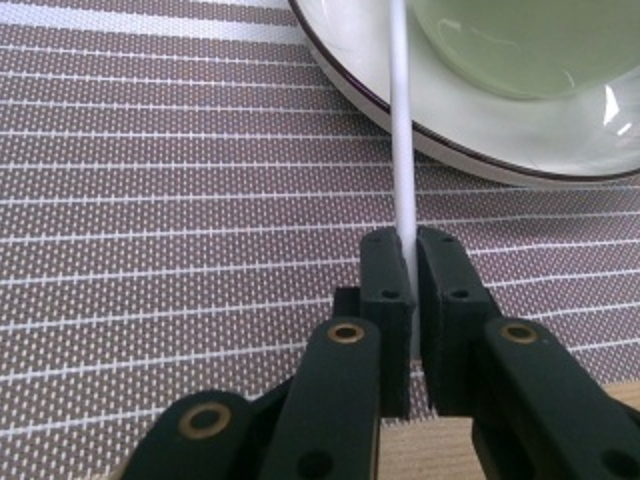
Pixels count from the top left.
In camera coordinates, point [349, 337] has a depth of 0.073 m.
In this image, the depth of point [121, 341] is roughly 0.121 m.
The estimated depth of point [473, 399] from the camera is 0.077 m.
The camera sees point [207, 295] at a depth of 0.130 m.
